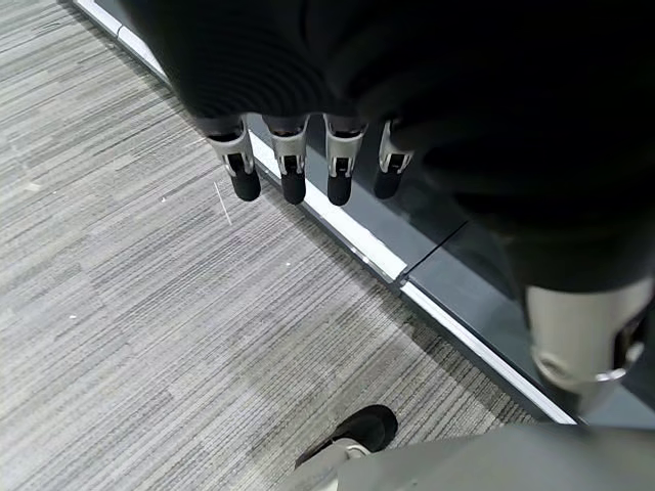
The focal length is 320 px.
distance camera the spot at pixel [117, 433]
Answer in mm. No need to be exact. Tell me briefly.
580 mm, roughly.
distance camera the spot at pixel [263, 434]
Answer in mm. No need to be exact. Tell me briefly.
573 mm, roughly.
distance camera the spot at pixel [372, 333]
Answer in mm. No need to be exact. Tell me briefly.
649 mm, roughly.
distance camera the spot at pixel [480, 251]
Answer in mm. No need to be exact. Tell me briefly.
549 mm, roughly.
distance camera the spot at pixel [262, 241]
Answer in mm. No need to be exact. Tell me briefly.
768 mm, roughly.
